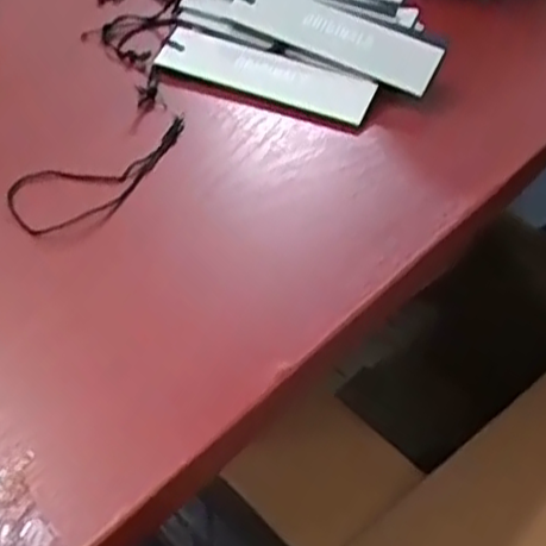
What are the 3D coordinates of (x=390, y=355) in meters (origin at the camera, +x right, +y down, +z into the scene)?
(0.179, 0.125, 1.251)

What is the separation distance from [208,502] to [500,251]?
0.47 metres

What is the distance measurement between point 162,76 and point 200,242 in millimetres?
131

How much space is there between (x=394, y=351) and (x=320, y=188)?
2.516ft

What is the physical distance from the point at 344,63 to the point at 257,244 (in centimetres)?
14.0

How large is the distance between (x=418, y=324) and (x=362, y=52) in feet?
2.43

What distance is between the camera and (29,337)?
662mm

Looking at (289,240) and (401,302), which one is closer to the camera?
(289,240)

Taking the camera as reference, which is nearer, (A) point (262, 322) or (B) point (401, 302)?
(A) point (262, 322)

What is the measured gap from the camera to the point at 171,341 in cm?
66.0

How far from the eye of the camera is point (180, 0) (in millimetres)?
537

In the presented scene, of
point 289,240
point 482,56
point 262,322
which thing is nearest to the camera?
point 289,240

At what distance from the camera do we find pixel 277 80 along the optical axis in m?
0.49

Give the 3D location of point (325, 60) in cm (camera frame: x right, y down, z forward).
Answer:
(3.1, -12.6, 49.7)

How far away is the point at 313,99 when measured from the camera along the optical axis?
47.9 cm

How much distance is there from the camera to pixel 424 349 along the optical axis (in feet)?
4.01

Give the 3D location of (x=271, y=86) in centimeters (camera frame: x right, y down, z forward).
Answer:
(-0.1, -10.7, 48.2)

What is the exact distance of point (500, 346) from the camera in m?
1.16

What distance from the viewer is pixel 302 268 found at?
0.58 metres

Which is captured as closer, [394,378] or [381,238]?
[381,238]

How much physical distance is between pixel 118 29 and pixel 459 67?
40.6 cm

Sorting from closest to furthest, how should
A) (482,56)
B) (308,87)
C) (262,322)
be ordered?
(308,87), (262,322), (482,56)

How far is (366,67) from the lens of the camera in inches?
19.43
